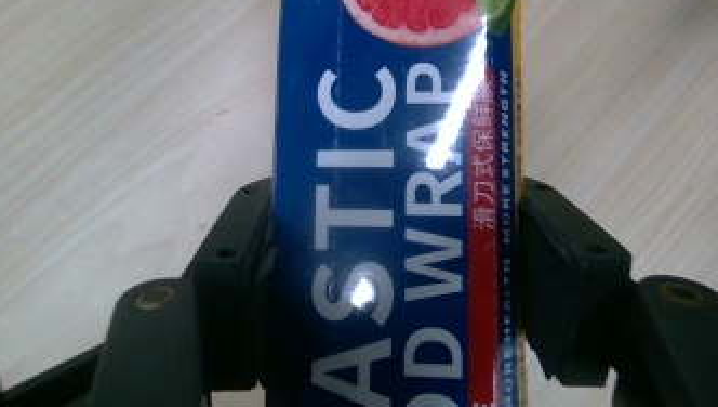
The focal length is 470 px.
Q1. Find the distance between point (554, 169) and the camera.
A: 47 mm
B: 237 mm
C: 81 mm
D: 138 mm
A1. B

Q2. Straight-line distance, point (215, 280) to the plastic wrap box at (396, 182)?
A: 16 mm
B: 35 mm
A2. B

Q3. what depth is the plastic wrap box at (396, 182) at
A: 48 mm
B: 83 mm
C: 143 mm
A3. B

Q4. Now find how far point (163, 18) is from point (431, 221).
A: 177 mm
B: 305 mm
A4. A

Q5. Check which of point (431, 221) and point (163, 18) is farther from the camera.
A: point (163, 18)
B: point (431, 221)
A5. A

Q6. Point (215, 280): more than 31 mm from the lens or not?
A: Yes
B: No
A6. A

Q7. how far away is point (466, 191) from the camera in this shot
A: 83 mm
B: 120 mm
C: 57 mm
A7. A

